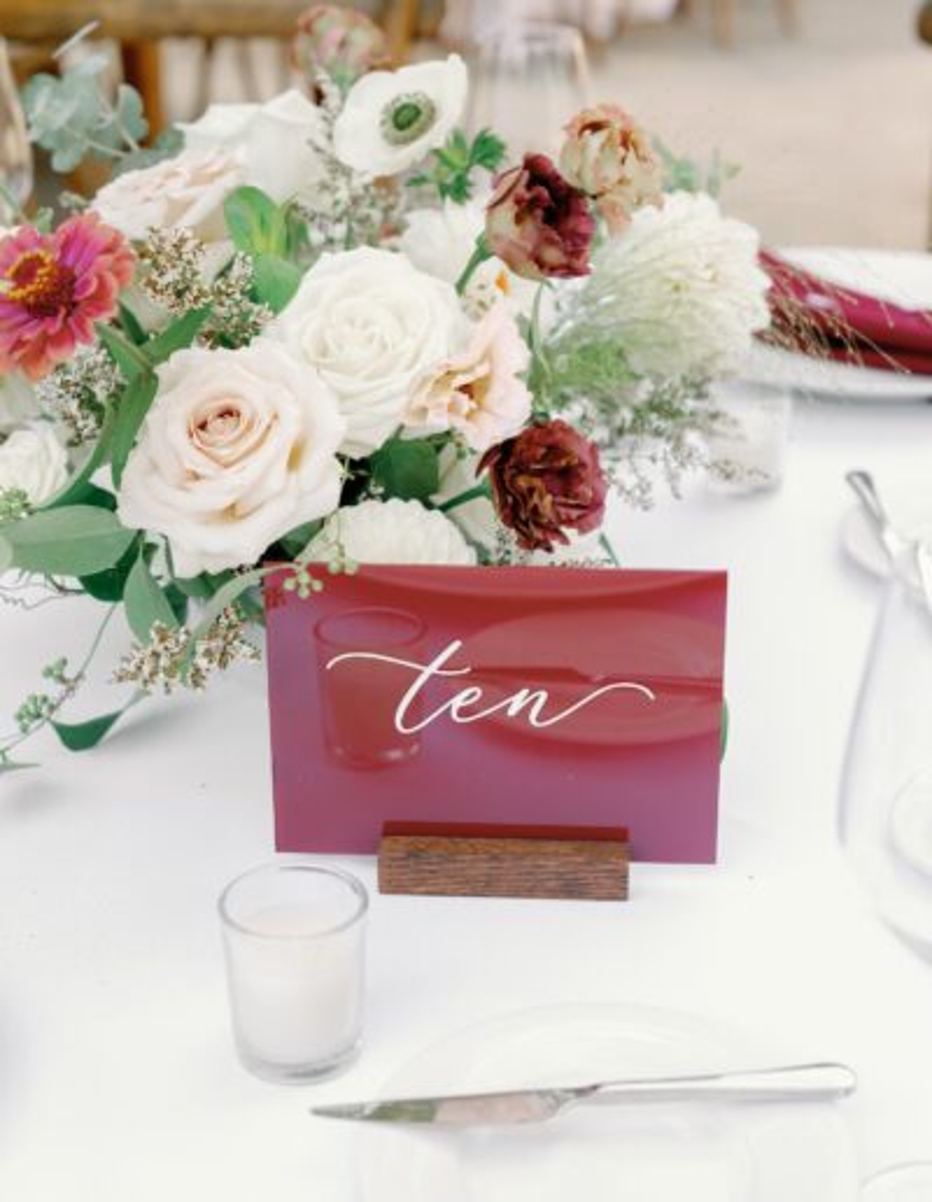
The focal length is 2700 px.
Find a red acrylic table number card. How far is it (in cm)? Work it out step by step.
Pixel: (499, 702)
Edges: (271, 706), (718, 702)
Apparent size = sqrt((718 - 271)^2 + (706 - 702)^2) = 447 px
True size ≈ 18.1 cm
Depth = focal length * true size / apparent size = 2700 * 18.1 / 447 = 109.3 cm
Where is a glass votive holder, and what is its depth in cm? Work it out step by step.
Pixel: (294, 970)
Edges: (292, 865), (299, 1084)
Apparent size = sqrt((299 - 292)^2 + (1084 - 865)^2) = 219 px
True size ≈ 8.1 cm
Depth = focal length * true size / apparent size = 2700 * 8.1 / 219 = 99.9 cm
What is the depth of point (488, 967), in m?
1.060
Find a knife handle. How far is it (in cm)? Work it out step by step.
Pixel: (732, 1086)
Edges: (579, 1098), (856, 1079)
Apparent size = sqrt((856 - 579)^2 + (1098 - 1079)^2) = 278 px
True size ≈ 9.9 cm
Depth = focal length * true size / apparent size = 2700 * 9.9 / 278 = 96.2 cm
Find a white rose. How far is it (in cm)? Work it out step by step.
Pixel: (234, 455)
Edges: (168, 541), (301, 366)
Apparent size = sqrt((301 - 168)^2 + (541 - 366)^2) = 220 px
True size ≈ 8.8 cm
Depth = focal length * true size / apparent size = 2700 * 8.8 / 220 = 108.0 cm
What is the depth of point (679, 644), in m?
1.075
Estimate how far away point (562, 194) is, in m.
1.090
